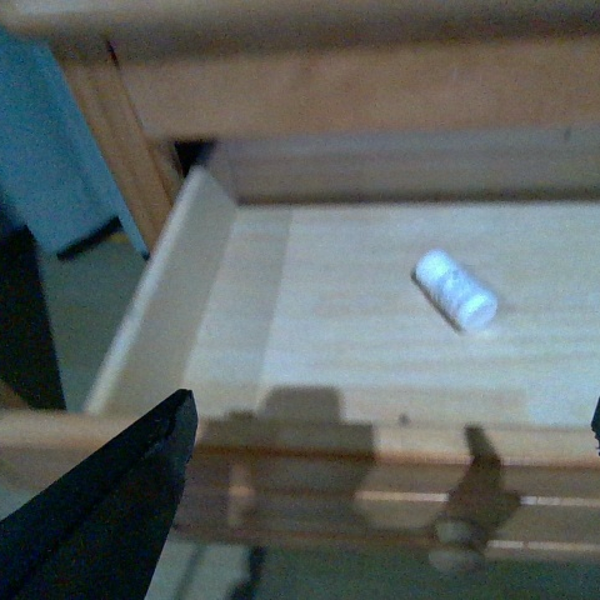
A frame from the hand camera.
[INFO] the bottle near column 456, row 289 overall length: 6.8 cm.
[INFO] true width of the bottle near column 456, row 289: 3.4 cm.
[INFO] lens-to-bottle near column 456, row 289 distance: 33.5 cm.
